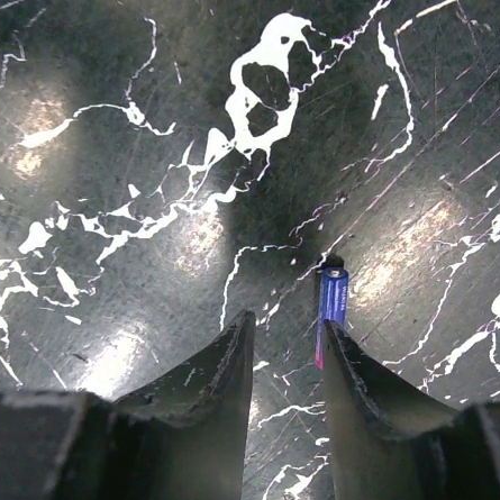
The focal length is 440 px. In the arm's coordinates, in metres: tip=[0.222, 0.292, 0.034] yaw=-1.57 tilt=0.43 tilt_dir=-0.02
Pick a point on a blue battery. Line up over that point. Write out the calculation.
Blue battery: pixel (335, 278)
Where the gripper would land: (288, 295)
Error right in the picture ≈ 0.017 m
Error up in the picture ≈ 0.011 m
Picture right, in the arm's axes = (cos(yaw), sin(yaw)) = (cos(-1.57), sin(-1.57)) = (0.001, -1.000)
Picture up, in the arm's axes = (-sin(yaw), cos(yaw)) = (1.000, 0.001)
Move = error right * picture right + error up * picture up = 0.017 * (0.001, -1.000) + 0.011 * (1.000, 0.001) = (0.011, -0.017) m
Goal = tip + move = (0.222, 0.292) + (0.011, -0.017) = (0.233, 0.275) m
Distance to move = sqrt(0.011^2 + (-0.017)^2) = 0.02025 m
Lined up before moving (within 0.02 m)? 0.02025 >= 0.02, so no
